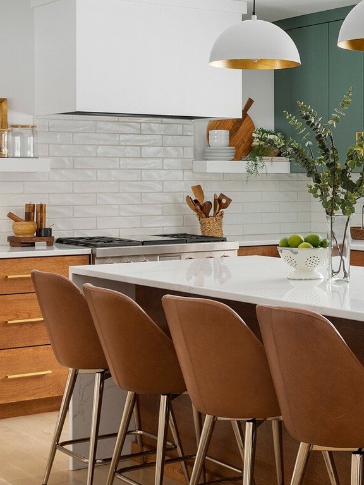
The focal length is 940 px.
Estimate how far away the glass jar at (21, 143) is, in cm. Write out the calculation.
Opposite edges: (23, 124), (23, 158)
Physical size ≈ 20.6 cm
Apparent size = 158 - 124 = 34 px
Distance = focal length * physical size / apparent size = 940 * 20.6 / 34 = 569.5 cm
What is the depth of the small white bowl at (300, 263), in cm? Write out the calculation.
Opposite edges: (278, 251), (328, 252)
Physical size ≈ 19.8 cm
Apparent size = sqrt((328 - 278)^2 + (252 - 251)^2) = 50 px
Distance = focal length * physical size / apparent size = 940 * 19.8 / 50 = 372.2 cm
